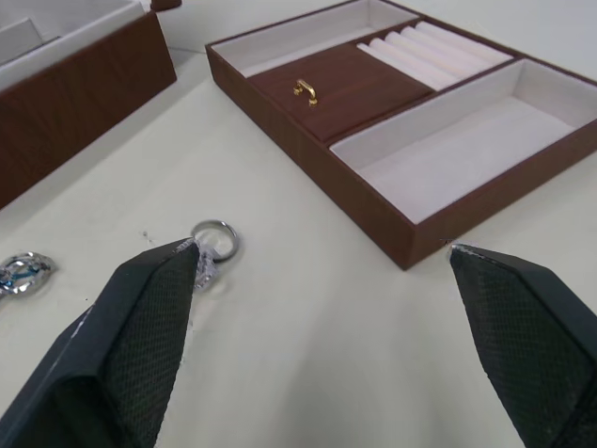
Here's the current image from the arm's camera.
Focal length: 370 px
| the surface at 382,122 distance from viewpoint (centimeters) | 19.1 |
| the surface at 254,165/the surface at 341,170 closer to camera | surface at 341,170 |
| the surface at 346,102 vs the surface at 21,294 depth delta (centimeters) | 4.4 |
